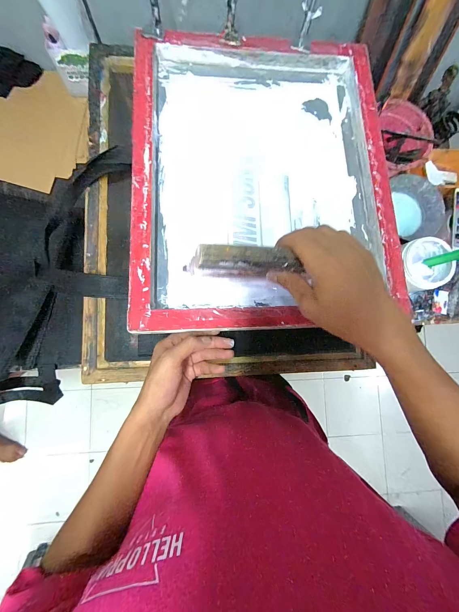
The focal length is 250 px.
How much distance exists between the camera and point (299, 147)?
0.443 meters

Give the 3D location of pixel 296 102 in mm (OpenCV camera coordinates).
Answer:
(121, -368, 461)

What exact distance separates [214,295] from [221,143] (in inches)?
10.57

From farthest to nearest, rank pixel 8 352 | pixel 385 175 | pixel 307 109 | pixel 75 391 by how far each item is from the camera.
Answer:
pixel 75 391 > pixel 8 352 > pixel 307 109 > pixel 385 175

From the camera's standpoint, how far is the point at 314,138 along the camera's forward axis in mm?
452

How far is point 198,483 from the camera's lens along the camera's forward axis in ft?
0.727

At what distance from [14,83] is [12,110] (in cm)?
5.7

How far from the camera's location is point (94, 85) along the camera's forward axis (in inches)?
17.60

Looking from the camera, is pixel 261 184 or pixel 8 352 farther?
pixel 8 352

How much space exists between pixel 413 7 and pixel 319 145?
343 mm

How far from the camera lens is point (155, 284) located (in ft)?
1.258

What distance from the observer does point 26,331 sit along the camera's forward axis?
20.84 inches

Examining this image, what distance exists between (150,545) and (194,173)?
0.461 meters

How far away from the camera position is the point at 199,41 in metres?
0.429

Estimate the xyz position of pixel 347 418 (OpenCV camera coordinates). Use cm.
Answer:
(69.7, 66.3, 150.4)

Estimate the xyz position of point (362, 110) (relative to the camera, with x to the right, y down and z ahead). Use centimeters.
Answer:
(22.8, -33.4, 43.5)

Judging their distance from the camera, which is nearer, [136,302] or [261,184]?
[136,302]

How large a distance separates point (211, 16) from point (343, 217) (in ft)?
1.573

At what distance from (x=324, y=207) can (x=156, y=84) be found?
36.1 cm

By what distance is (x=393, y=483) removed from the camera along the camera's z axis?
1.316 m

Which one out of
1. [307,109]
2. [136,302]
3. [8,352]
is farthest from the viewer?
[8,352]

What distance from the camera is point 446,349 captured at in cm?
155.7

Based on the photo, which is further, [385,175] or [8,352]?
[8,352]
